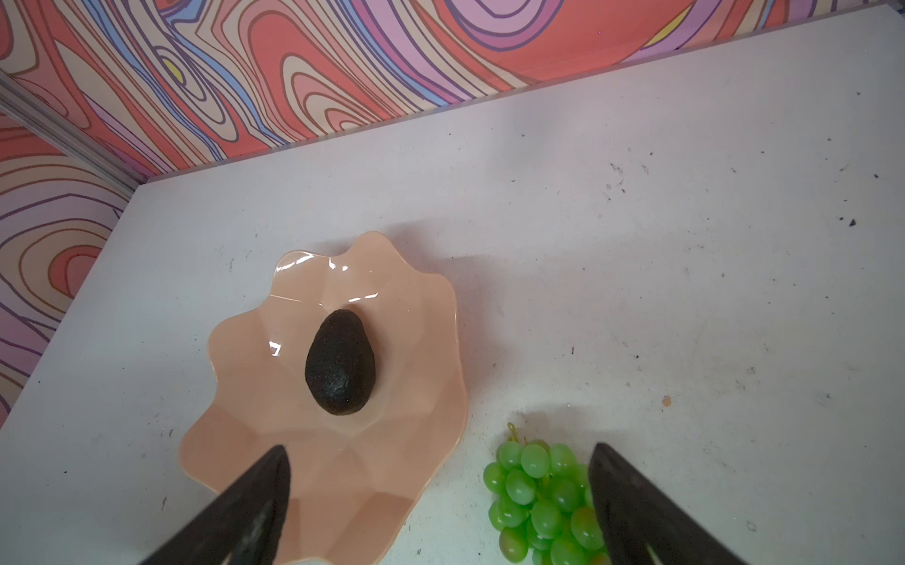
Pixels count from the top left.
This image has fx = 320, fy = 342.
Query: Measured from the camera, what are the coordinates of the dark avocado along x right, y down, z forward? Please use inches.
Result: (-3.2, 2.9, 10.7)
